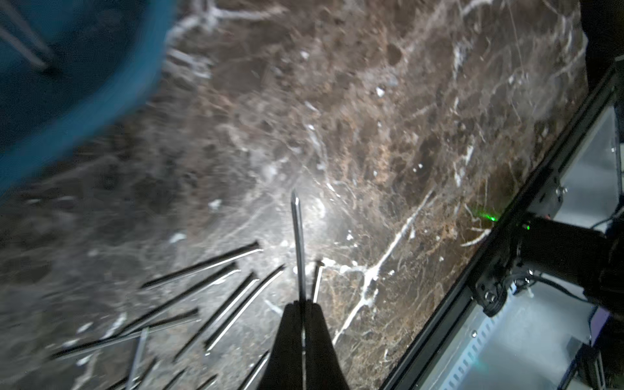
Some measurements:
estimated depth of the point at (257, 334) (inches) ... 7
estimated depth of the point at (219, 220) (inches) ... 6
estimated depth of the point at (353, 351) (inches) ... 8
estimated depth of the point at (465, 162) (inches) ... 9
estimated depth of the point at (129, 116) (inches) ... 5
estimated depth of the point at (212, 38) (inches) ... 5
